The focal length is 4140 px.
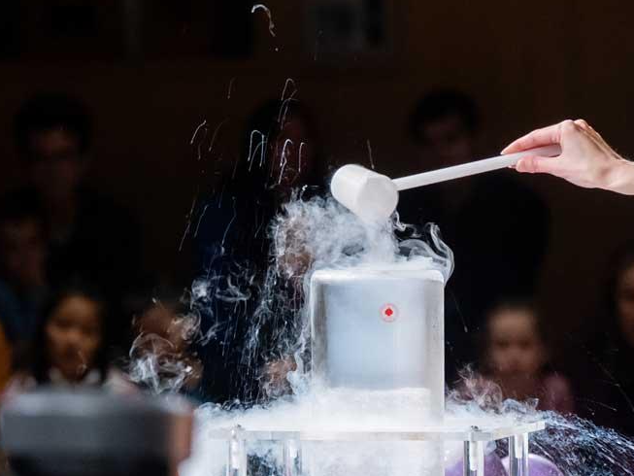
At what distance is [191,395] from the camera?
5607 mm

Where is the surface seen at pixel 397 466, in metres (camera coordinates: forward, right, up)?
(4.10, 0.08, -0.23)

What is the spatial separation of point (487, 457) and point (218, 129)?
8431 mm

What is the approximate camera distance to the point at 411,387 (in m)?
4.17

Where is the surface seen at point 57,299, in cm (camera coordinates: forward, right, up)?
(857, -53, -13)

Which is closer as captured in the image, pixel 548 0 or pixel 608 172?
pixel 608 172

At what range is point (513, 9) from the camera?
521 inches

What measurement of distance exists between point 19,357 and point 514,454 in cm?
537

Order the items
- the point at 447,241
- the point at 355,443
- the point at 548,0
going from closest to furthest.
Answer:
the point at 355,443 < the point at 447,241 < the point at 548,0

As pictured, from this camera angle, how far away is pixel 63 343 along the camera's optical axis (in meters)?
8.46

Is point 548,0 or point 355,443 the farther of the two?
point 548,0

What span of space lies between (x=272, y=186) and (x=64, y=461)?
706 centimetres

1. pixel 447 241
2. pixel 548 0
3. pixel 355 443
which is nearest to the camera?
pixel 355 443

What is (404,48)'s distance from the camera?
13210 millimetres

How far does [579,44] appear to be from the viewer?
13.3m

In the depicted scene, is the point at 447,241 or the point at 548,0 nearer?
the point at 447,241

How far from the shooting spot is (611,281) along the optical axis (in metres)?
9.72

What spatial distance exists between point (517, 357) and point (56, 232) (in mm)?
2128

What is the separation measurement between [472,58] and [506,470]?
8.66 meters

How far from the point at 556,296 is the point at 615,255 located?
2690 millimetres

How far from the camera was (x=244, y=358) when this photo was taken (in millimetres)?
4879

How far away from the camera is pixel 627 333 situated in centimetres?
959

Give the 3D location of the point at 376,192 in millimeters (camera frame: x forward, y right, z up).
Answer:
(4217, 60, 46)
